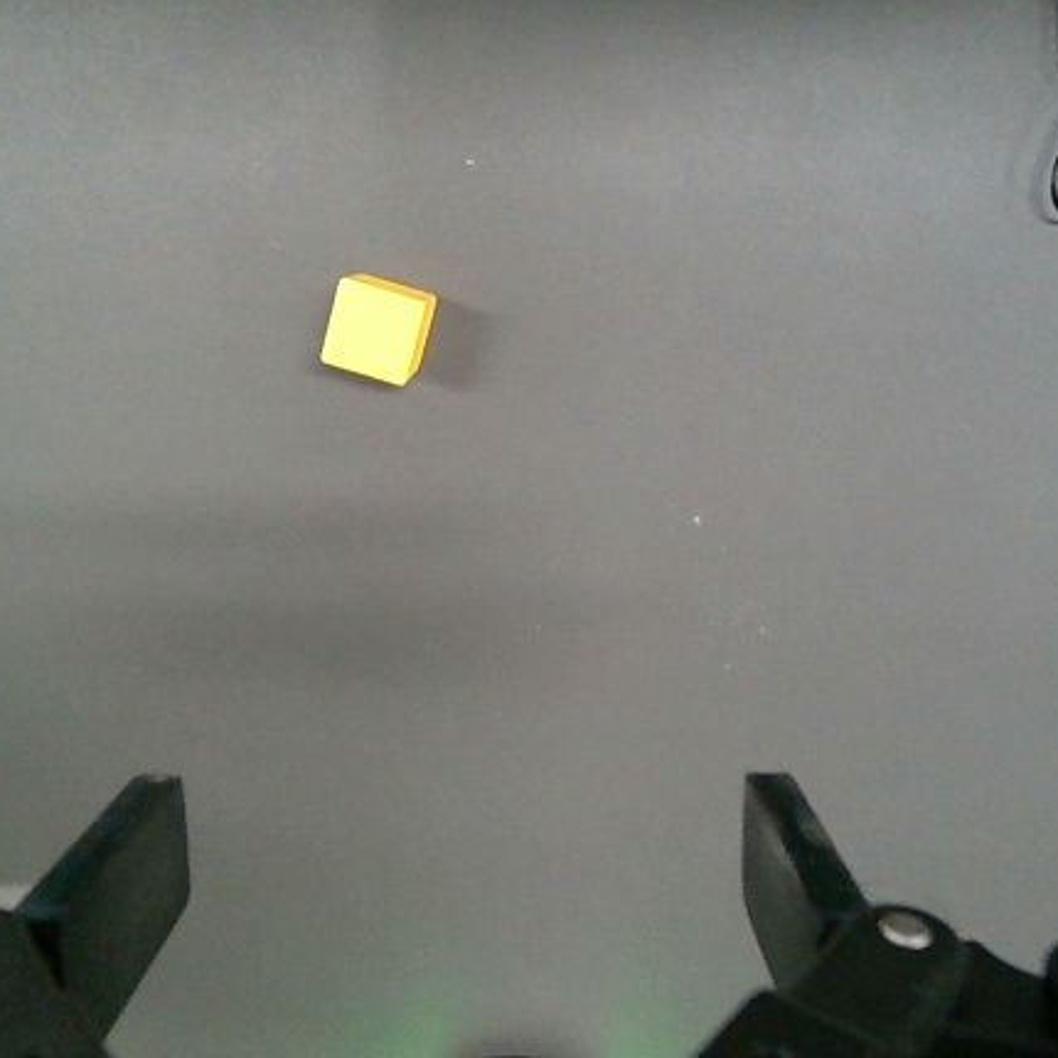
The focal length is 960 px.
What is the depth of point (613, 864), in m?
0.660
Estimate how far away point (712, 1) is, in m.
0.534
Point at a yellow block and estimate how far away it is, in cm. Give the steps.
Location: (380, 326)
Edges: (329, 314), (424, 342)
Span in pixels = √((424 − 329)² + (342 − 314)²) = 99 px
True span ≈ 5.5 cm
Distance = focal length × true span / span in pixels = 960 × 5.5 / 99 = 53.3 cm
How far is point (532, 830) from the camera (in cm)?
65.7
